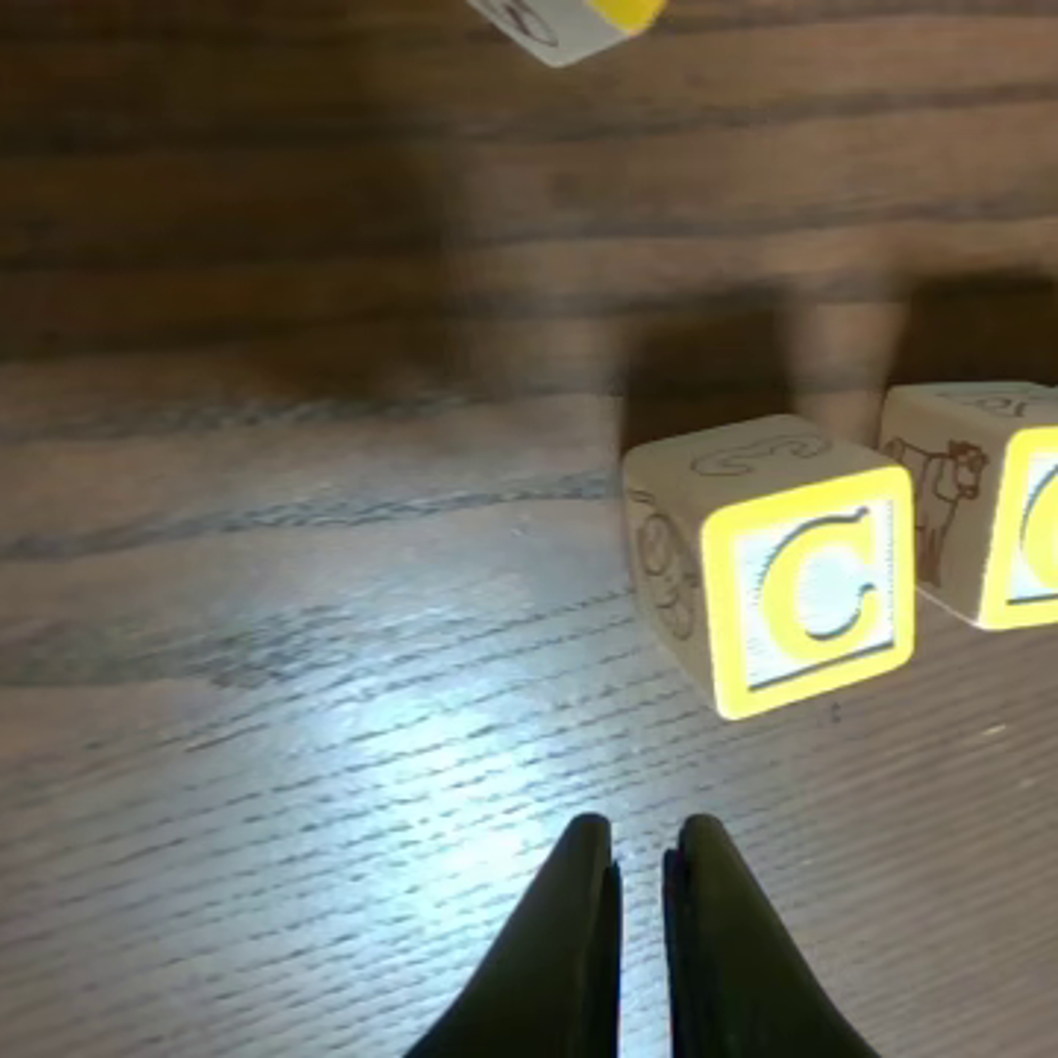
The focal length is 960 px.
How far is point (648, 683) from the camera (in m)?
0.155
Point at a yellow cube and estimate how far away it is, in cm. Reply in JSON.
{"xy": [762, 501], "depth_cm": 11.6}
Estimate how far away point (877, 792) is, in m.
0.181
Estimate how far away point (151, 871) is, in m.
0.136
